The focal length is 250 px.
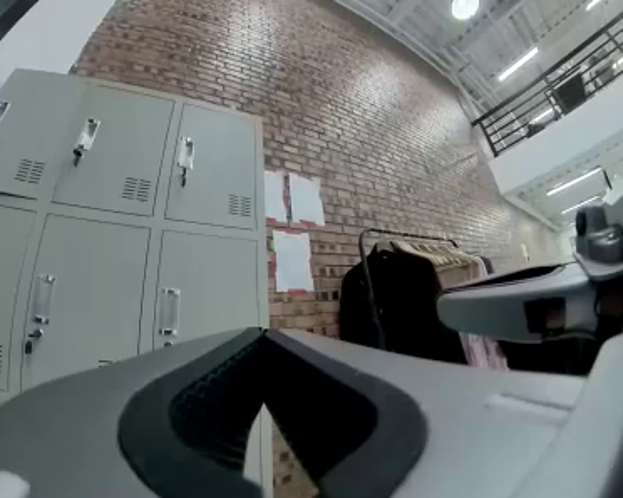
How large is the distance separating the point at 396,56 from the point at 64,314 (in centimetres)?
466.0

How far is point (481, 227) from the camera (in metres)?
2.812

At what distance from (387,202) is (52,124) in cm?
190.3

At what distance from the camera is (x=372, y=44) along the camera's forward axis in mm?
2914

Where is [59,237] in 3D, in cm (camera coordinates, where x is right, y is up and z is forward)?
(-56.3, 0.1, 40.1)

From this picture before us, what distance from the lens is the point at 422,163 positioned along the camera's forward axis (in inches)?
93.69

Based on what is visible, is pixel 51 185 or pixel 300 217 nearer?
pixel 51 185

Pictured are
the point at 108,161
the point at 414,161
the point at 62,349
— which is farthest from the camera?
the point at 414,161

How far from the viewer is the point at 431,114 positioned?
3.059m

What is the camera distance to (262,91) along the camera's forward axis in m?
1.449

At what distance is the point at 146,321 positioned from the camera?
1.609 ft

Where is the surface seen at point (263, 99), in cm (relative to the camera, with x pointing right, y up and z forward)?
(-28.1, 96.6, 143.6)

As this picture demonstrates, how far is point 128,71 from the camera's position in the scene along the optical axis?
93.2 centimetres

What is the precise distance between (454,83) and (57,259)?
683.5cm

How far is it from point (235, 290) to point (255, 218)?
0.218 meters

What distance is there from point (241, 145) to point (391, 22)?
4.935 m

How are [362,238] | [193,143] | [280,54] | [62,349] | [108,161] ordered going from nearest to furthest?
[62,349] < [108,161] < [193,143] < [362,238] < [280,54]

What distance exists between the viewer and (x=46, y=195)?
0.388m

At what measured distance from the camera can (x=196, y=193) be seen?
0.629 metres

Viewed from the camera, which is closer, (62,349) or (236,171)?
(62,349)

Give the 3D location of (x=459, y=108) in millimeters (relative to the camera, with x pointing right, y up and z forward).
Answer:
(2969, 2526, 4216)

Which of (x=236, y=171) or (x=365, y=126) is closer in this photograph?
(x=236, y=171)

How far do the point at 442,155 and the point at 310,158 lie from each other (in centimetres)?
206.7
